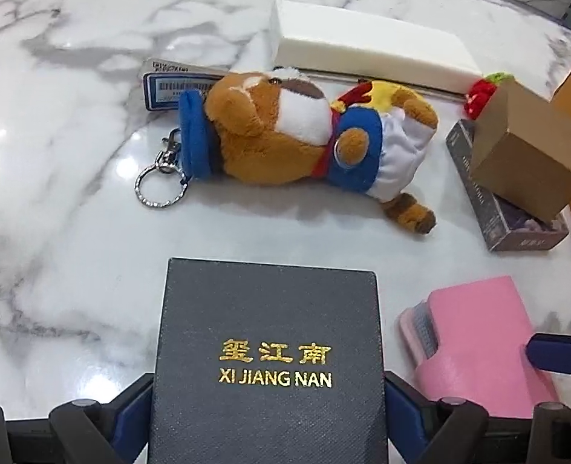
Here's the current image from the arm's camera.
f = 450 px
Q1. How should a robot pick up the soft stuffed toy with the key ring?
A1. Grip it gently around its body so the ring and tag don't snag.

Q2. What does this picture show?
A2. A gripper reaches toward a dark box on a marble-patterned surface, with a plush keychain toy, a pink item and several other boxes around it.

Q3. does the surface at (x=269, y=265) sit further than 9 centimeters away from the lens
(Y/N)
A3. Y.

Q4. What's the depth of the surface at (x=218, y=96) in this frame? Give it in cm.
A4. 19.9

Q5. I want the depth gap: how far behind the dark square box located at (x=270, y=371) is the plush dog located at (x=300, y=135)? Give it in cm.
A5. 7.3

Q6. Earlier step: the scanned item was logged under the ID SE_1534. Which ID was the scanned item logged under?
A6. SE_1534

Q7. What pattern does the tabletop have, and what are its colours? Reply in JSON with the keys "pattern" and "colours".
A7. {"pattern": "marble veining", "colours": ["white", "grey"]}

